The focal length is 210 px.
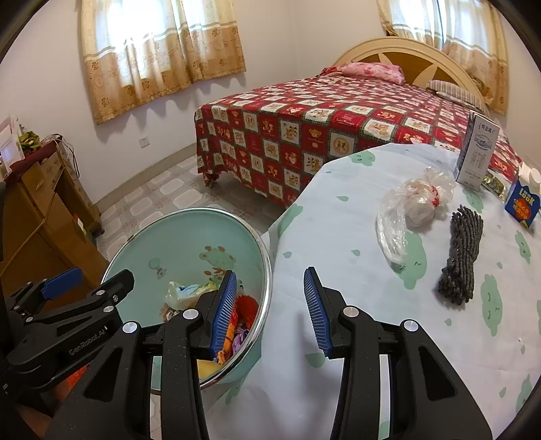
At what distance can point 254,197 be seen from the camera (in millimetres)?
1245

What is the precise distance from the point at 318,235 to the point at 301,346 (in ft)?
0.345

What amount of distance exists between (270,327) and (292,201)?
29.30 inches

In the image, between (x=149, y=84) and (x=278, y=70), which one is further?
(x=278, y=70)

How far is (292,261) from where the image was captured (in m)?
0.177

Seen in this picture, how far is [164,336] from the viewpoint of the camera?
6.0 cm

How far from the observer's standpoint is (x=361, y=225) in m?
0.197

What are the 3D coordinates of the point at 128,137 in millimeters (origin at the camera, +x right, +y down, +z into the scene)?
(-1159, -704, 1363)

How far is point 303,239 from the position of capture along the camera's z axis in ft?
0.637

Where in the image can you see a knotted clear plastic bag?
(410, 211)

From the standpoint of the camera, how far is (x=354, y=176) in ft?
0.839

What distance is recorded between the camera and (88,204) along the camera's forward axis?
3.744 ft

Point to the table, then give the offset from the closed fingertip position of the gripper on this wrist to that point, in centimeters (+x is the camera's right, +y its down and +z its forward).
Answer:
(338,216), offset (7.3, -4.2, 8.0)

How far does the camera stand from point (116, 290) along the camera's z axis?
0.113 m

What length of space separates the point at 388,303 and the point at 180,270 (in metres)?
0.292

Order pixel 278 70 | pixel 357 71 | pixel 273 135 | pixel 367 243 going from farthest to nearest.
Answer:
pixel 278 70 → pixel 357 71 → pixel 273 135 → pixel 367 243

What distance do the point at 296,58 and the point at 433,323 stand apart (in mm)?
3084

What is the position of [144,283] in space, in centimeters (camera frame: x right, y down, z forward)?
(-18.2, 9.1, 26.3)

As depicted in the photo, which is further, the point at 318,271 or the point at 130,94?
the point at 130,94
